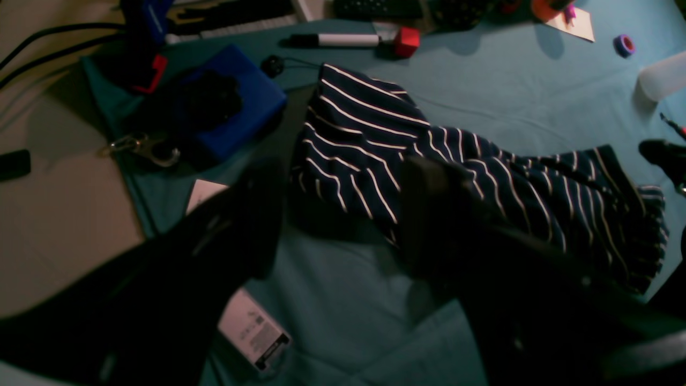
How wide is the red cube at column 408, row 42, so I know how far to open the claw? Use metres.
0.040 metres
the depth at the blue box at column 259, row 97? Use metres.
0.354 metres
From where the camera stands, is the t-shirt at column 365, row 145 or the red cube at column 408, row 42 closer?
the t-shirt
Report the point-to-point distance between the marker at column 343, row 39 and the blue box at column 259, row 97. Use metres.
0.171 metres
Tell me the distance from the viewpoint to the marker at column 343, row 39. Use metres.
0.432 metres
